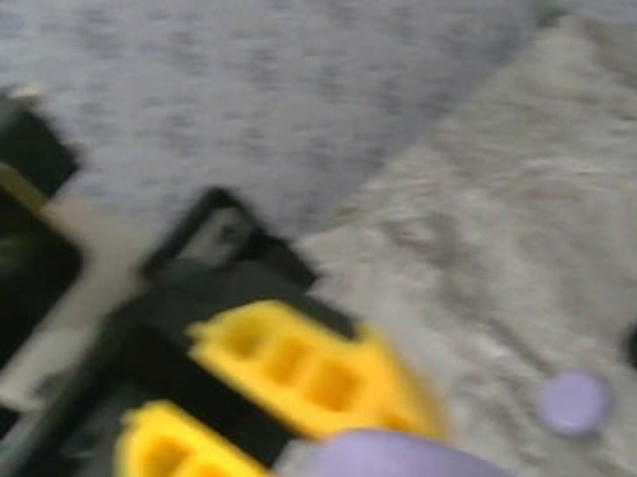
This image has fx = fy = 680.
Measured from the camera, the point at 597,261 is 22.2 in away.
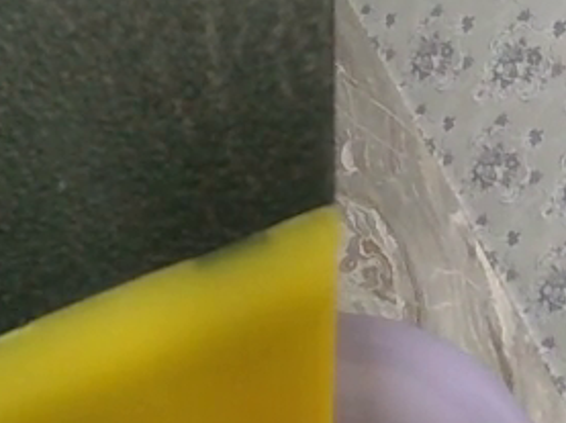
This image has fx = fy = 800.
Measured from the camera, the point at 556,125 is 24.4 in away.
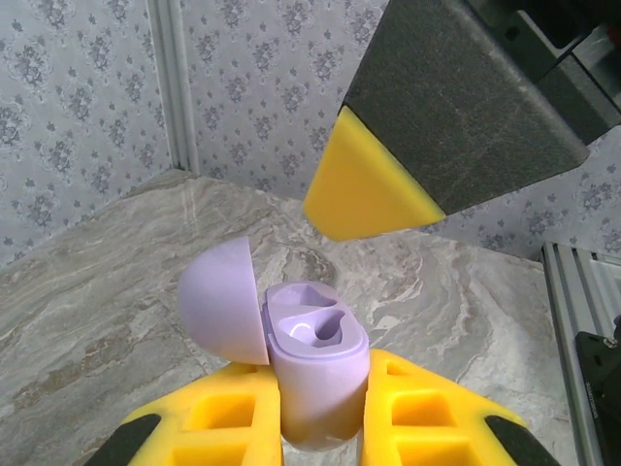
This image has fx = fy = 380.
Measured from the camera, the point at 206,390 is 2.7 in away.
